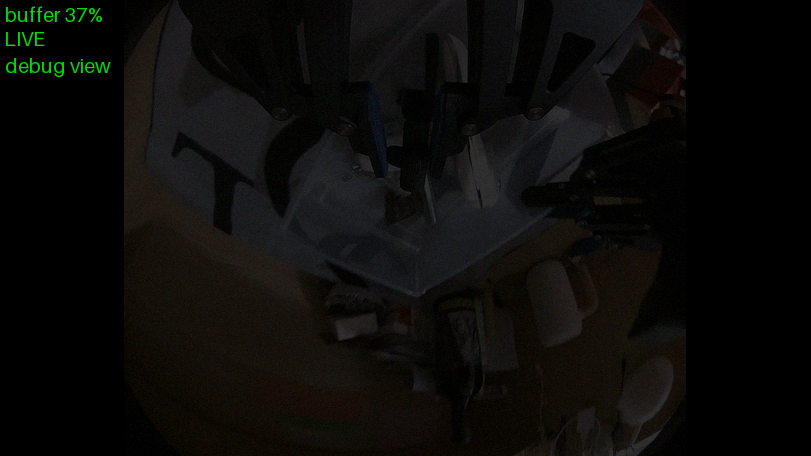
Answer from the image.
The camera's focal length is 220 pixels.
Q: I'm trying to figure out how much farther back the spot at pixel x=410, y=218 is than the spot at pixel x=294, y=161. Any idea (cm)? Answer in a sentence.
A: That's about 5.5 centimetres.
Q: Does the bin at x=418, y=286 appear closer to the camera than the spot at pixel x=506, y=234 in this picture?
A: No
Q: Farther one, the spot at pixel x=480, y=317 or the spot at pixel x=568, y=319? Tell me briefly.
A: The spot at pixel x=480, y=317.
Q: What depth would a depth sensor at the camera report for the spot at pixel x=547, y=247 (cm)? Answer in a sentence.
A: It's 31.9 centimetres away.
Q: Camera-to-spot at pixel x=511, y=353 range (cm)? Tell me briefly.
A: Roughly 35.4 centimetres.
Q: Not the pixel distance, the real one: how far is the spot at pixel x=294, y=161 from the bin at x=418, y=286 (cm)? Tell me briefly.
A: About 19.3 centimetres.
